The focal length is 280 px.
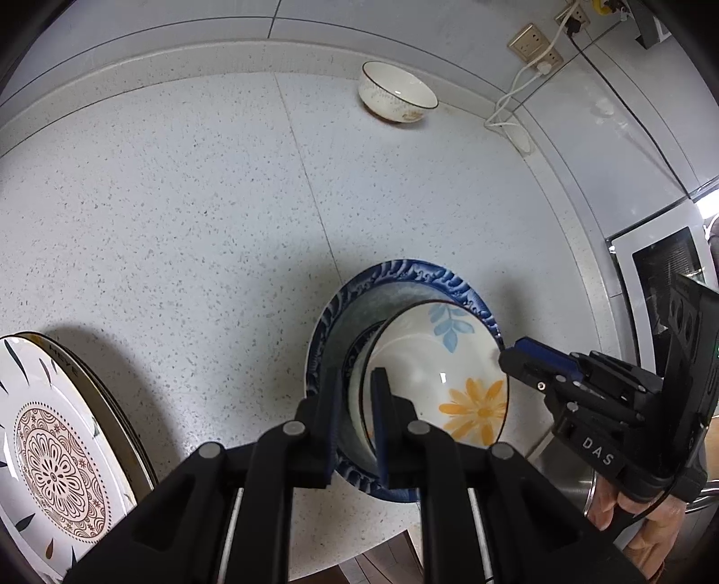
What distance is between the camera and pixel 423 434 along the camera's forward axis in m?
0.075

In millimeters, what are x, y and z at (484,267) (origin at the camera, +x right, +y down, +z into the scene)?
(152, -40, 300)

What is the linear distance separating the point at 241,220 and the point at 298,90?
21.2cm

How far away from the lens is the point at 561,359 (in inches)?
5.80

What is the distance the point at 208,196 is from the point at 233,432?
18.1cm

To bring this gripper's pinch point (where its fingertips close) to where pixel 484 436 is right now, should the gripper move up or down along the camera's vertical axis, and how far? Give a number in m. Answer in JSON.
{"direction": "down", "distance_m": 0.054}

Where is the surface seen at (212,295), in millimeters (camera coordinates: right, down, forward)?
(-101, -4, 176)

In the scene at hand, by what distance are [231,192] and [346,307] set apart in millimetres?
140

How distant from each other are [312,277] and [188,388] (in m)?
0.124

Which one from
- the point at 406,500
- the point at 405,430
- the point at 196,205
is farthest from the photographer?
the point at 196,205

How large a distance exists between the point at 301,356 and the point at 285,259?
0.074 m

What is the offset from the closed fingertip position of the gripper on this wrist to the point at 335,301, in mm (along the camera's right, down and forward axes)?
(-11, -35, 28)

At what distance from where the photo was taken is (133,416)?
0.130 metres

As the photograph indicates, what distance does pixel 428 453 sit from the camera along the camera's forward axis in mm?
66

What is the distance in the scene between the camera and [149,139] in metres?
0.177

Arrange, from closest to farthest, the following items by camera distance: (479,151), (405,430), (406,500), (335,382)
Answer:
(405,430) → (335,382) → (406,500) → (479,151)

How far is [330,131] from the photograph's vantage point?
263mm

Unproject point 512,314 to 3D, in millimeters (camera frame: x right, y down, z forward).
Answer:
(192, 15, 302)

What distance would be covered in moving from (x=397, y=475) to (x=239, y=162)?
0.255 m

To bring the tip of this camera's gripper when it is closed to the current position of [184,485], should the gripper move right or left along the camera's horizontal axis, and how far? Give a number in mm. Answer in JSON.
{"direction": "left", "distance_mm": 45}

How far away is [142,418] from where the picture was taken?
13.2cm

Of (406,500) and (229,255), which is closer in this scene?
(406,500)

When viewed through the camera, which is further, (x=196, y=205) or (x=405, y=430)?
(x=196, y=205)

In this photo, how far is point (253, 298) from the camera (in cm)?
18.8

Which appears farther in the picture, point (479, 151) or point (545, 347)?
point (479, 151)

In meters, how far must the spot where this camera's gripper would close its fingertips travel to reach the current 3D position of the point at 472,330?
0.083

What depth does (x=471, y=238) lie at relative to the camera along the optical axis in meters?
0.305
